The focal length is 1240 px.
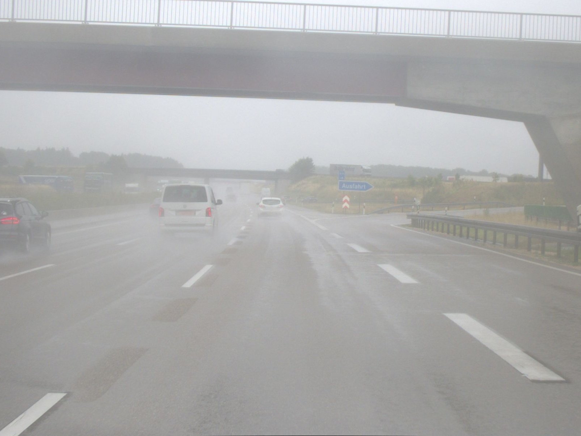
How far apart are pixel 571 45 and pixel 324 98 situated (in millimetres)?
9497

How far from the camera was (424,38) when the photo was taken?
4226 cm

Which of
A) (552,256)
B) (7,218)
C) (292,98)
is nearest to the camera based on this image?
(7,218)

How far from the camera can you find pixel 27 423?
8.43m

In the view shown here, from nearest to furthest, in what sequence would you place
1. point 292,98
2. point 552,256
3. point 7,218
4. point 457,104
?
point 7,218 < point 552,256 < point 457,104 < point 292,98

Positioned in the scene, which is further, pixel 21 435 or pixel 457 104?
pixel 457 104

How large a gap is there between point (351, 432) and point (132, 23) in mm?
35554

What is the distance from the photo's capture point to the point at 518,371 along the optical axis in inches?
439

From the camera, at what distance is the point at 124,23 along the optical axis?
42.2 meters

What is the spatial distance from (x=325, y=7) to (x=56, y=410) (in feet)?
112

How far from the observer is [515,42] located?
139 ft

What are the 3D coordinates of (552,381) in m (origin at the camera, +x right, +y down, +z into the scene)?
(2.24, 1.39, 10.60)

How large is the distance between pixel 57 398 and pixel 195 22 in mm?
33713

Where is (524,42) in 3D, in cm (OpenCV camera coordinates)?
(800, -597, 4246)

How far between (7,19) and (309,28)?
1029cm

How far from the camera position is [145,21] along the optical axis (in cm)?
4237

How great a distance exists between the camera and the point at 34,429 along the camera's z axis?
8.16 metres

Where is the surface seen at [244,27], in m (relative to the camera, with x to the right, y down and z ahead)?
(-1.56, -6.42, 42.32)

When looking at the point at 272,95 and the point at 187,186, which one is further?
the point at 272,95

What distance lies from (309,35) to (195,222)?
7.48 m

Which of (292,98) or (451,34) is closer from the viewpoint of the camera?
(451,34)

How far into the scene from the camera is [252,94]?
46.7 m

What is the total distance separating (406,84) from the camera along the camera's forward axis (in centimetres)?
4366
